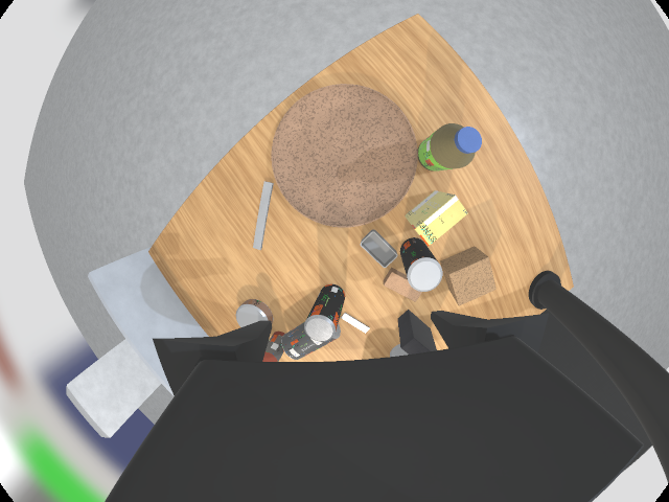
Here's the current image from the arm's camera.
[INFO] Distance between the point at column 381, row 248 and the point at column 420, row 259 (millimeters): 142
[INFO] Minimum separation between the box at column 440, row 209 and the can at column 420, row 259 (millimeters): 16
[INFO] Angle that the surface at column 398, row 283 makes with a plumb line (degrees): 89
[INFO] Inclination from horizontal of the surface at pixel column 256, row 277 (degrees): 0
